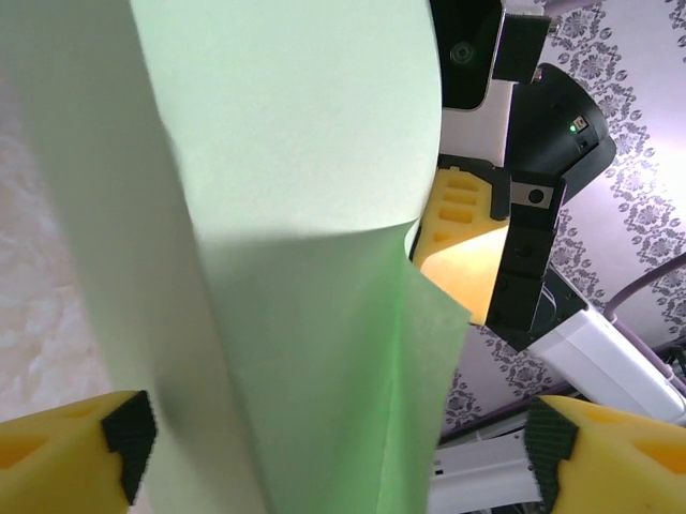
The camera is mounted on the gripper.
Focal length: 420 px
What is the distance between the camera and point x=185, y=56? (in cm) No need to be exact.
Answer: Around 6cm.
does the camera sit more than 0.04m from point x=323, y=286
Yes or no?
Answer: Yes.
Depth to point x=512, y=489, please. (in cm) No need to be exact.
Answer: Looks like 40cm.
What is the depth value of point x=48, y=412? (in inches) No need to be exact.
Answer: Roughly 3in from the viewpoint.
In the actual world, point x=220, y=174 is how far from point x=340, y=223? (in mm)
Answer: approx 27mm
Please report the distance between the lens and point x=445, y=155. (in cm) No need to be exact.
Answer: I'd say 17cm.
